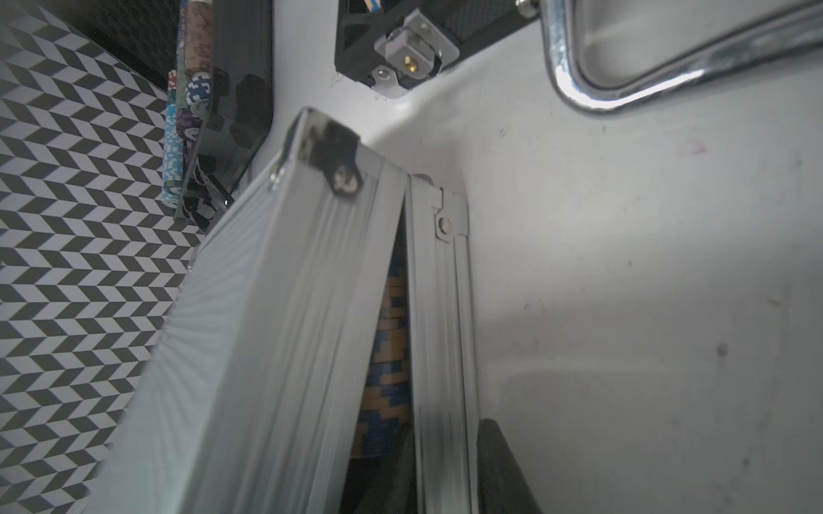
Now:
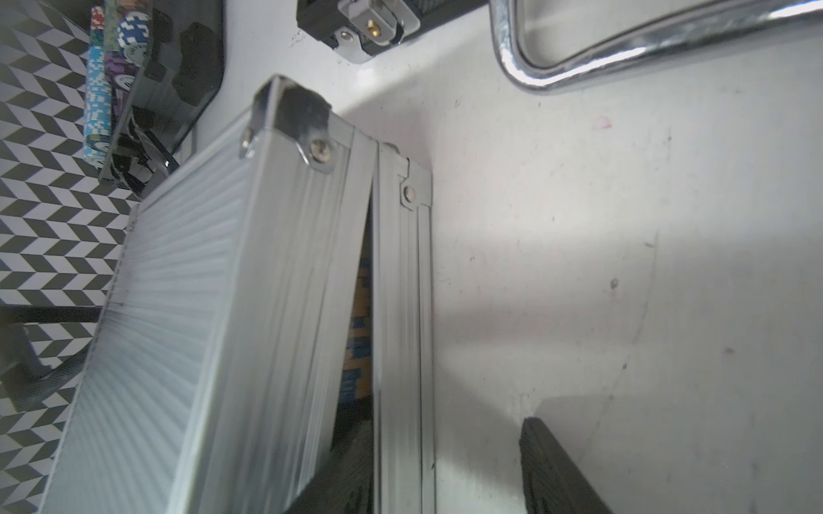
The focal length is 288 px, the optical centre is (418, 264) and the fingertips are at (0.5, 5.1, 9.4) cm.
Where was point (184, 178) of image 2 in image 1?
[233, 213]
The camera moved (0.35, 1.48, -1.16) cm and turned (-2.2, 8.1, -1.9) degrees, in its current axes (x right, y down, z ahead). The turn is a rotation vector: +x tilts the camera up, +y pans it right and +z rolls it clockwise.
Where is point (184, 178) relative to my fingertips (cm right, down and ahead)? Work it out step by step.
Match in image 1: (233, 213)
Lens distortion: small, but non-square pixels can throw off triangulation
Depth ≈ 13.5 cm
Right of the camera ≈ -11.0 cm
Down from the camera ≈ -3.8 cm
From the fingertips = (right, down, depth) - fingertips = (-11.0, -3.8, 13.5) - (0.5, 5.1, 9.4) = (-11.5, -8.9, 4.1) cm
Between the fingers? no
